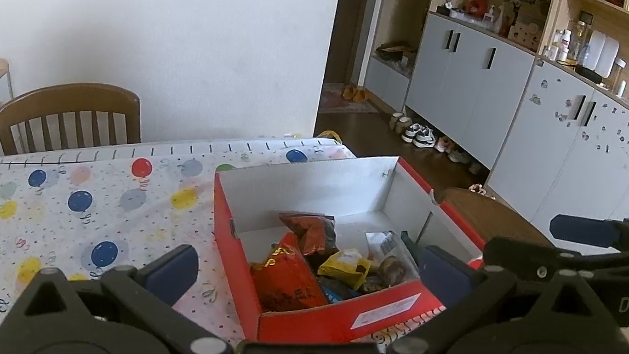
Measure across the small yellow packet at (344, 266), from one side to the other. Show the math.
Real size ≈ 3.8 cm
Edge pixels: (339, 279), (352, 249)
Apparent size = √((352 − 339)² + (279 − 249)²) = 33 px
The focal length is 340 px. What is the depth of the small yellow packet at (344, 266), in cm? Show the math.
Distance = focal length × real size / apparent size = 340 × 3.8 / 33 = 39.2 cm
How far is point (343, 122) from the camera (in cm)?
263.0
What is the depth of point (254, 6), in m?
1.11
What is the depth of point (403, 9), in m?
2.80
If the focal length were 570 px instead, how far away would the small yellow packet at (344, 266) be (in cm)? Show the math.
Distance = focal length × real size / apparent size = 570 × 3.8 / 33 = 65.6 cm
